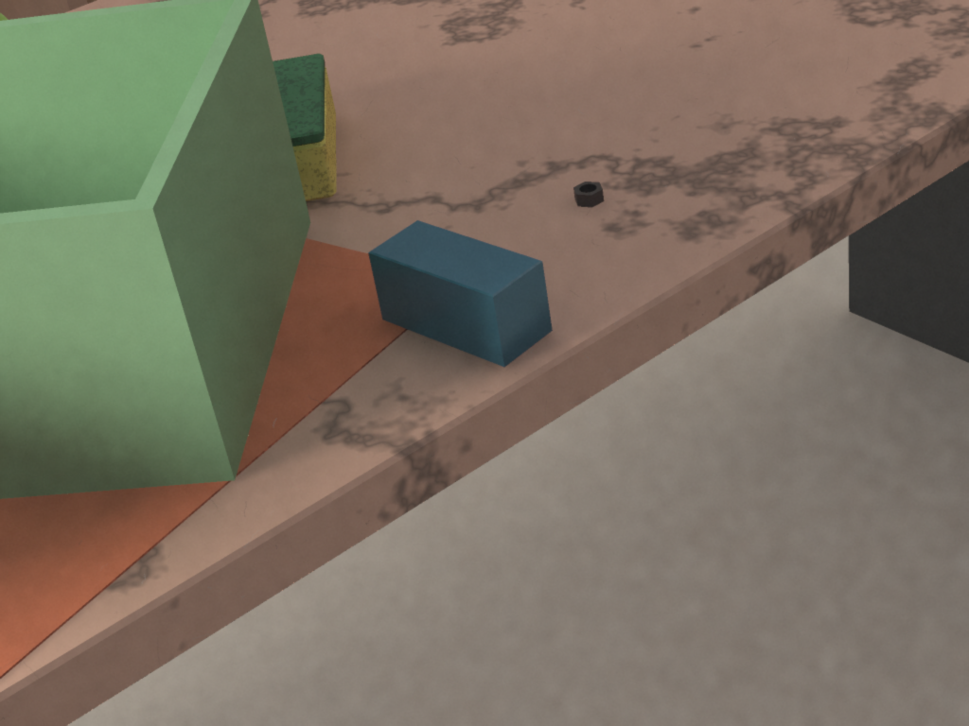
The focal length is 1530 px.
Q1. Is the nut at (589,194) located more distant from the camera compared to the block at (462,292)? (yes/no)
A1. Yes

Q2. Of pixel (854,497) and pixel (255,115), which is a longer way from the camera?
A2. pixel (854,497)

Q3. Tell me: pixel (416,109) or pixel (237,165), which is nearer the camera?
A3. pixel (237,165)

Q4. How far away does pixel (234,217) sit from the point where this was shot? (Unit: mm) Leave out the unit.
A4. 621

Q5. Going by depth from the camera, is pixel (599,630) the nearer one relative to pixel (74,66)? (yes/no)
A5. No

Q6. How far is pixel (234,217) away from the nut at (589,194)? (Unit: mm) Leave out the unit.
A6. 184

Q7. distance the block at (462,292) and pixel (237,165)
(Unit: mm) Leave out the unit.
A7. 108

